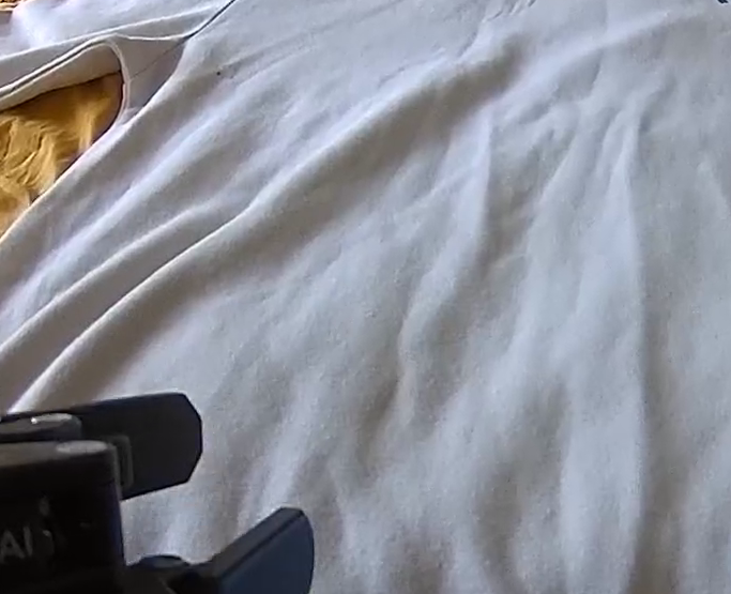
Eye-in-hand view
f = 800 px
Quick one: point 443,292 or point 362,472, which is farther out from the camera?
point 443,292
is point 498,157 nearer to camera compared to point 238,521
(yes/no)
no
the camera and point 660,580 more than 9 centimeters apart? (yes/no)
yes
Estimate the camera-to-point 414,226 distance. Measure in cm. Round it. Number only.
29
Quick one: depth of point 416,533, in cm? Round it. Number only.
20
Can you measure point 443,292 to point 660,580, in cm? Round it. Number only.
12
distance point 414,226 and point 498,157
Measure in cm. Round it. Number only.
5
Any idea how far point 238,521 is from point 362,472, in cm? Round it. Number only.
4
